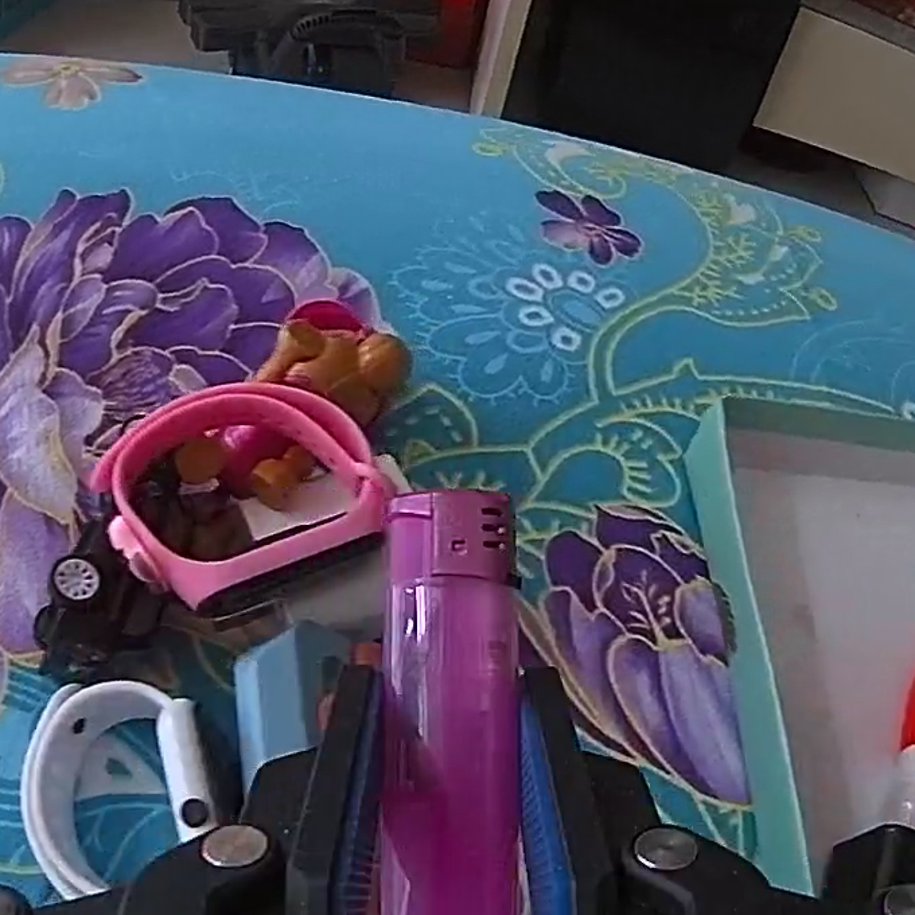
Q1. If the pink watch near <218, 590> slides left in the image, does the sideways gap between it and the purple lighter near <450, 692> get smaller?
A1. no

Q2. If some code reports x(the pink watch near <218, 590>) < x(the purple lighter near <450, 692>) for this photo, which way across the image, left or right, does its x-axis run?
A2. right

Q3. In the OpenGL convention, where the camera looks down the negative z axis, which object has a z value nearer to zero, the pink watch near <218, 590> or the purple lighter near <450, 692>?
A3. the purple lighter

